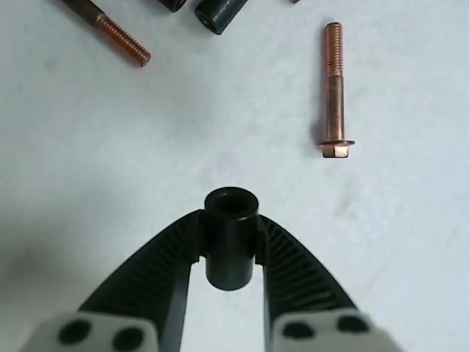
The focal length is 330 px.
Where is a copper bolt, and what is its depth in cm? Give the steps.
Pixel: (335, 88)
Endpoints: (335, 22), (335, 157)
Size in the image = 157 - 22 = 135 px
Actual size ≈ 7.3 cm
Depth = focal length × actual size / size in the image = 330 × 7.3 / 135 = 17.8 cm
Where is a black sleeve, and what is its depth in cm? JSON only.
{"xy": [231, 253], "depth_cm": 12.5}
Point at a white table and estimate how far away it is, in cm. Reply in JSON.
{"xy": [111, 162], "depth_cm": 18.2}
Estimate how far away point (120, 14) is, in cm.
17.2
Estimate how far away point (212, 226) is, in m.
0.12
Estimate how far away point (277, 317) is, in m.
0.08
